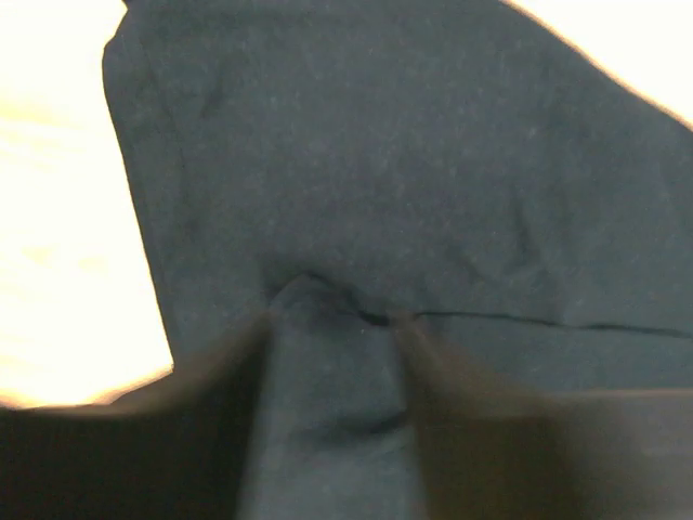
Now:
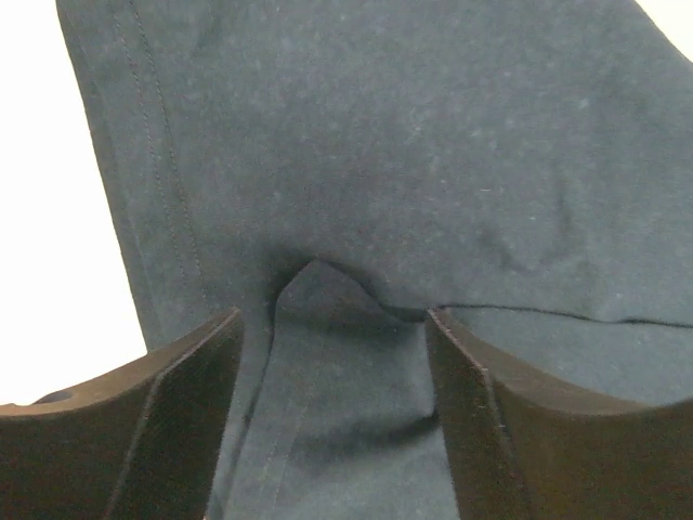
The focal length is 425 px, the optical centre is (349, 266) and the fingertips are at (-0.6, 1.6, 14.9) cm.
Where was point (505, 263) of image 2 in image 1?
[471, 274]
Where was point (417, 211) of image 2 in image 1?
[387, 230]
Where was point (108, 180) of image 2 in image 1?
[140, 214]
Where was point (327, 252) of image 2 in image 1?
[313, 267]
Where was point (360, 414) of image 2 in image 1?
[344, 408]
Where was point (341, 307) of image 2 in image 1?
[325, 315]
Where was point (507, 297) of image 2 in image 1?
[477, 305]
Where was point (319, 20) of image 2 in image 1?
[299, 81]
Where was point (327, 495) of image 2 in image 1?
[318, 481]
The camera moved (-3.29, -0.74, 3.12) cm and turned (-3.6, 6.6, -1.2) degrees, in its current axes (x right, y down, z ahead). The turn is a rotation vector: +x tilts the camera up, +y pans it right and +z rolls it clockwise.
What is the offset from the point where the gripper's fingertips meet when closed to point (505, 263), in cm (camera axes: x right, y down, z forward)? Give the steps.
Same point in image 1: (471, 274)
Lens distortion: small
Without the rotation = (471, 274) rotated by (3.6, -6.6, 1.2) degrees = (420, 249)
Disparity in x = 420 - 505 = -85 px
Pixels from centre = 420 - 349 = 71 px
Depth = (focal length * move right - pixels from centre * move ahead) / disparity = (425 * (-3.29) - 71 * 3.12) / (-85) = (-1398.25 - 221.52) / (-85) = -1619.77 / (-85) = 19.1 cm
Right of the camera = (x - centre x) * depth / focal length = (505 - 349) * 19.1 / 425 = 7.0 cm
Down from the camera = (y - centre y) * depth / focal length = (263 - 266) * 19.1 / 425 = -0.1 cm
Offset = (right, down, depth) - fingertips = (7.0, -0.1, 19.1) - (-0.6, 1.6, 14.9) = (7.6, -1.7, 4.2) cm
Between the fingers? no
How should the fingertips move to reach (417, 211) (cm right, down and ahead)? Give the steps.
Same point in image 1: (387, 230)
Lens distortion: small
Without the rotation = (387, 230) rotated by (3.6, -6.6, 1.2) degrees = (339, 203)
Disparity in x = 339 - 417 = -78 px
Pixels from centre = 339 - 349 = -10 px
Depth = (focal length * move right - pixels from centre * move ahead) / disparity = (425 * (-3.29) - (-10) * 3.12) / (-78) = (-1398.25 - (-31.2)) / (-78) = -1367.05 / (-78) = 17.5 cm
Right of the camera = (x - centre x) * depth / focal length = (417 - 349) * 17.5 / 425 = 2.8 cm
Down from the camera = (y - centre y) * depth / focal length = (211 - 266) * 17.5 / 425 = -2.3 cm
Offset = (right, down, depth) - fingertips = (2.8, -2.3, 17.5) - (-0.6, 1.6, 14.9) = (3.4, -3.9, 2.6) cm
Between the fingers? no
